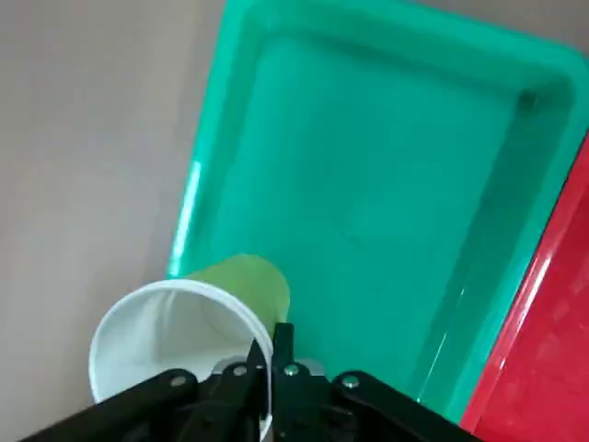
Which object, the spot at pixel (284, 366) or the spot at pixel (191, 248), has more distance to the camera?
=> spot at pixel (191, 248)
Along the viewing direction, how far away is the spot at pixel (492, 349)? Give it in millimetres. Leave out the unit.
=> 282
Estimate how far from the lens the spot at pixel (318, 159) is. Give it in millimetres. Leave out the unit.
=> 288
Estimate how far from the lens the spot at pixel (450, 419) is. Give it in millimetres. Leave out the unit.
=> 290
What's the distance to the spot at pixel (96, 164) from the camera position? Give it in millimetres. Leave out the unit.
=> 301
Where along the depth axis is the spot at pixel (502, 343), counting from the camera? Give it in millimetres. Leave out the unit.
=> 283
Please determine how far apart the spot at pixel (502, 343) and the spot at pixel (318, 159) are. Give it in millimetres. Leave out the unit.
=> 208
